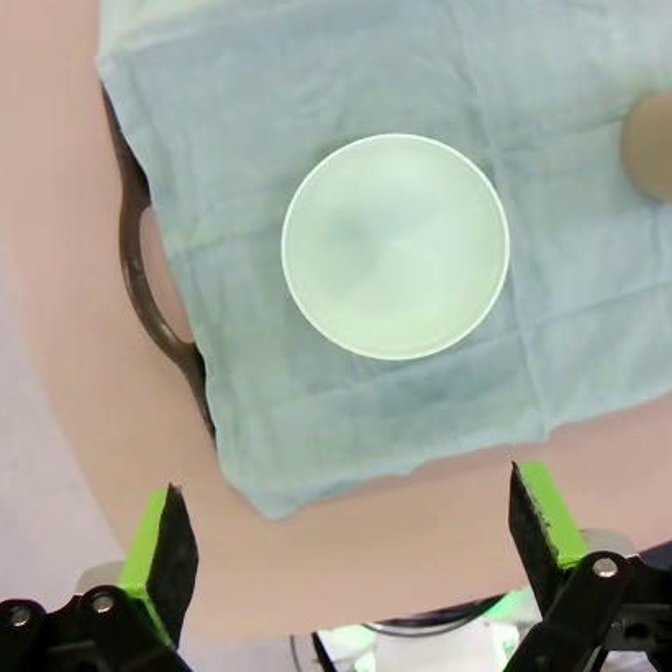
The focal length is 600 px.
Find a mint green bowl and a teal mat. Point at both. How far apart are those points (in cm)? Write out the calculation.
Mint green bowl: at (397, 248), depth ~ 34.0 cm
Teal mat: at (543, 49), depth ~ 31.9 cm
Offset in the image plane ~ 14.3 cm
Depth offset = 34.0 - 31.9 = 2.1 cm
Straight-line distance = sqrt(offset in the image plane**2 + depth offset**2) = sqrt(14.3**2 + 2.1**2) = 14.5 cm
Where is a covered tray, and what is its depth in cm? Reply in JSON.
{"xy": [136, 266], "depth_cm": 31.7}
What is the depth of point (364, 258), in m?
0.343
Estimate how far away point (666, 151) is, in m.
0.271
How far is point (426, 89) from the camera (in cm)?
32.3
